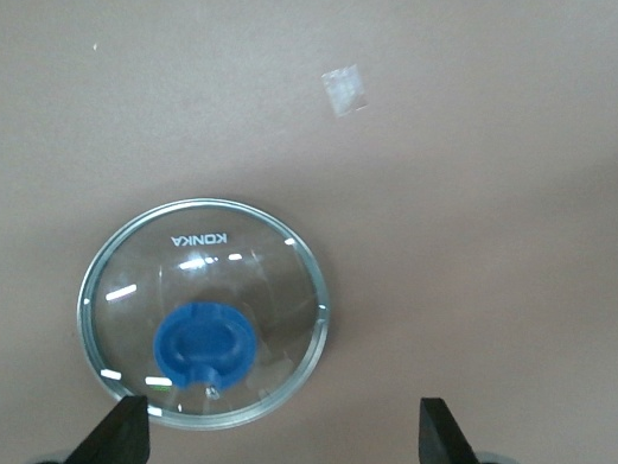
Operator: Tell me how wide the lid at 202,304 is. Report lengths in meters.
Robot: ~0.174 m
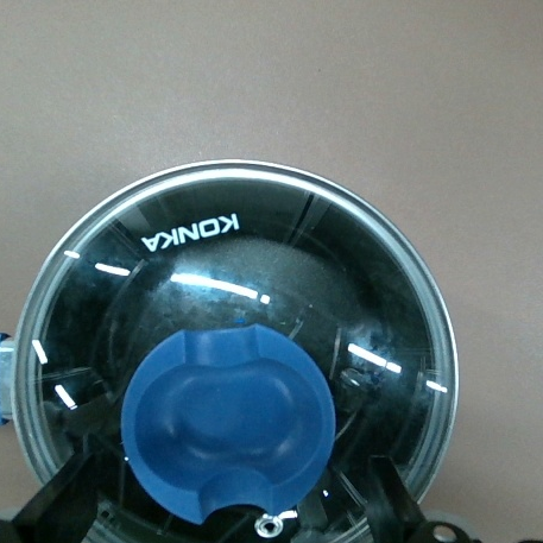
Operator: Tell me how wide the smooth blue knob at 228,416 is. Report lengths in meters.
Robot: ~0.063 m
